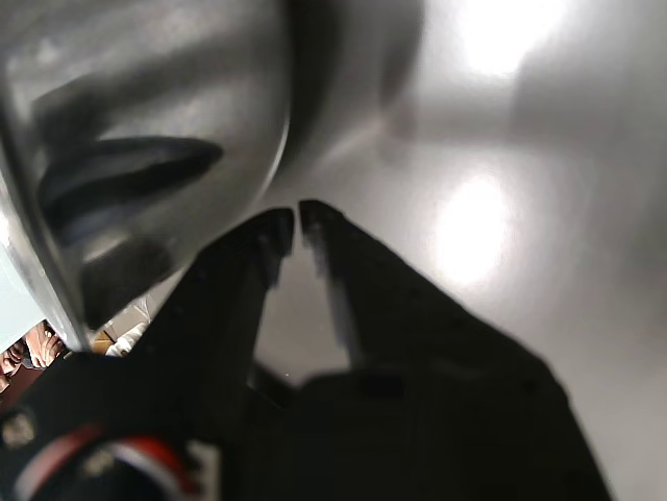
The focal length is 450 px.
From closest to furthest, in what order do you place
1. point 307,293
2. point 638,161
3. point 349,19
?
point 638,161 → point 349,19 → point 307,293

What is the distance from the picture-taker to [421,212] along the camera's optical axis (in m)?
0.145

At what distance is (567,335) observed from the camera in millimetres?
131

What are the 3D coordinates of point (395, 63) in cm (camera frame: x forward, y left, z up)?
(11.8, -2.1, 5.4)

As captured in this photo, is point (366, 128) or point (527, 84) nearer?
point (527, 84)

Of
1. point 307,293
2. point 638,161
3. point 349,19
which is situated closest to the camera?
point 638,161

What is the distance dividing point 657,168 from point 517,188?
44mm

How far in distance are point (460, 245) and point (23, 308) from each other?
54.5 cm

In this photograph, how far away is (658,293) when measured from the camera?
99 mm

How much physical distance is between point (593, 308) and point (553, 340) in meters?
0.022

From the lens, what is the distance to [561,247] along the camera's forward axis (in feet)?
0.384

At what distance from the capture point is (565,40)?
83mm

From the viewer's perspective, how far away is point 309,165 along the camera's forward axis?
16.7cm

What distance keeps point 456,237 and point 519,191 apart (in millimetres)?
30

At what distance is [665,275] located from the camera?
0.095 m

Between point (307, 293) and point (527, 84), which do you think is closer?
point (527, 84)

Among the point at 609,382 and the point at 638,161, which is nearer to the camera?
the point at 638,161

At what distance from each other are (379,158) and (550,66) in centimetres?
6.7

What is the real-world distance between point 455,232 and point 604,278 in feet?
0.172

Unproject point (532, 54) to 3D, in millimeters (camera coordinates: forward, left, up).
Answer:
(91, -51, 49)

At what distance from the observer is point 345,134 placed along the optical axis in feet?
0.482

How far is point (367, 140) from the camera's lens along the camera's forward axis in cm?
14.3

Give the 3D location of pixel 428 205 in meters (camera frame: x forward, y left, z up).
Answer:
(0.142, -0.034, 0.016)
